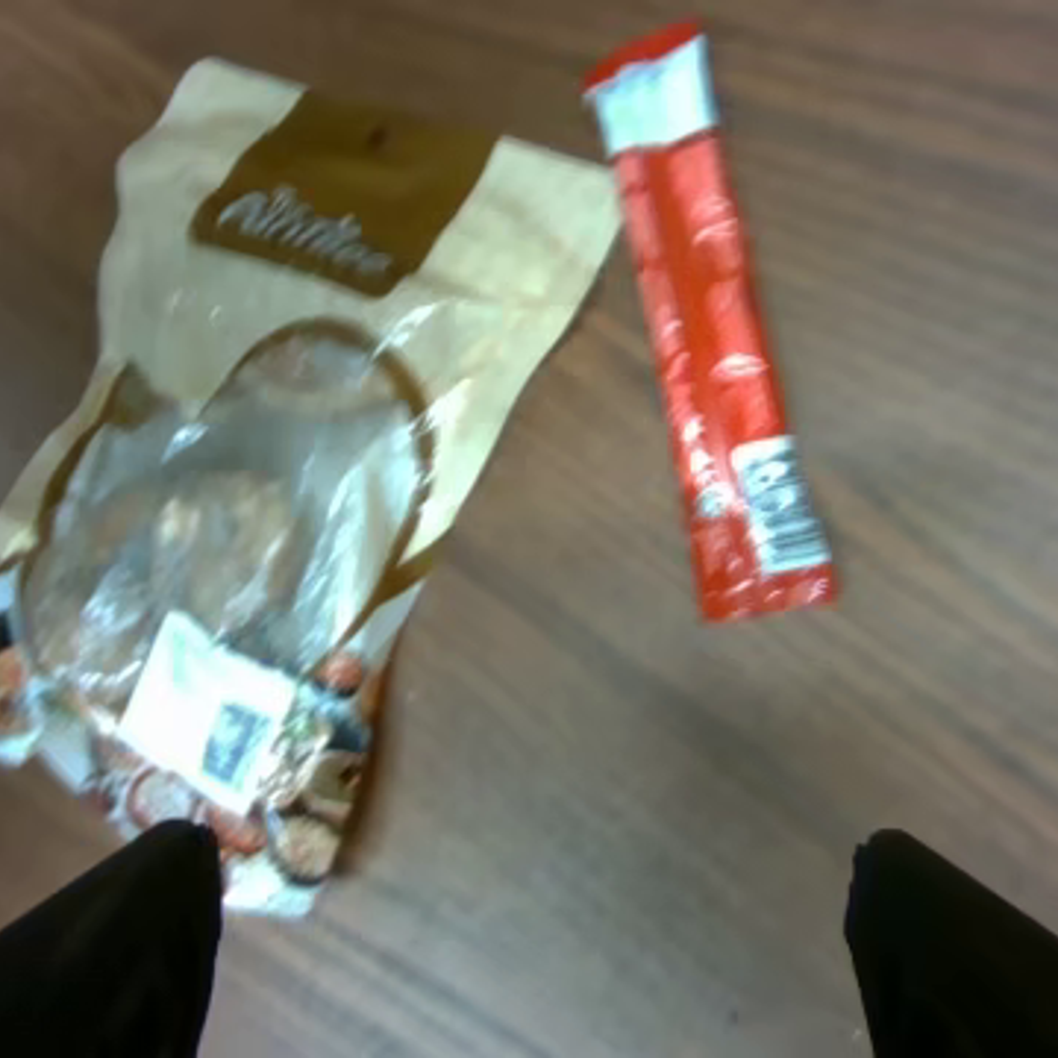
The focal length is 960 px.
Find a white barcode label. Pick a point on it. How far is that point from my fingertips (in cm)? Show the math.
Where the fingertips would meet: at (539, 875), depth ≈ 9.5 cm
White barcode label: at (789, 533), depth ≈ 23.7 cm
Ahead = object depth - fingertip depth = 23.7 - 9.5 = 14.2 cm
Right of the fingertips ≈ 6.2 cm
Down from the fingertips ≈ -3.3 cm
Straight-line distance = sqrt(ahead^2 + right^2 + down^2) = sqrt(14.2^2 + 6.2^2 + (-3.3)^2) = 15.8 cm
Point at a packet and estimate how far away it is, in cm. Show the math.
Position in the image: (357, 251)
Edges: (93, 798), (411, 120)
Size in the image = sqrt((411 - 93)^2 + (798 - 120)^2) = 749 px
Real size ≈ 21.5 cm
Depth = focal length * real size / size in the image = 960 * 21.5 / 749 = 27.6 cm
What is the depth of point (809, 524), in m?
0.236
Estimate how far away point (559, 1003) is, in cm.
25.2
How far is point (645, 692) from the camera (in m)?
0.251
